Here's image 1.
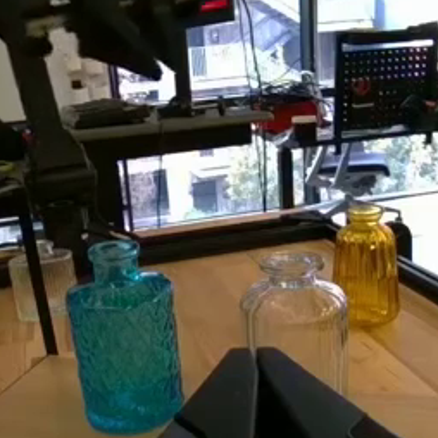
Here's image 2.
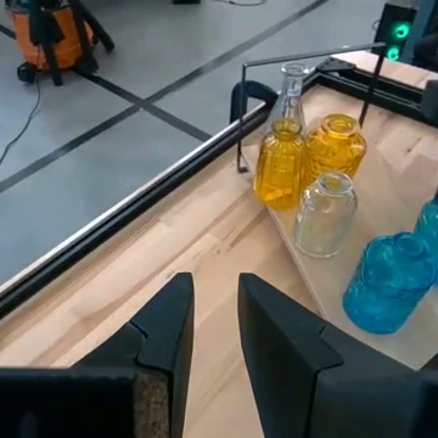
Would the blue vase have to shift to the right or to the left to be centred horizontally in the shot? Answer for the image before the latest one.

right

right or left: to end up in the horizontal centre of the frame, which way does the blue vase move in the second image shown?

left

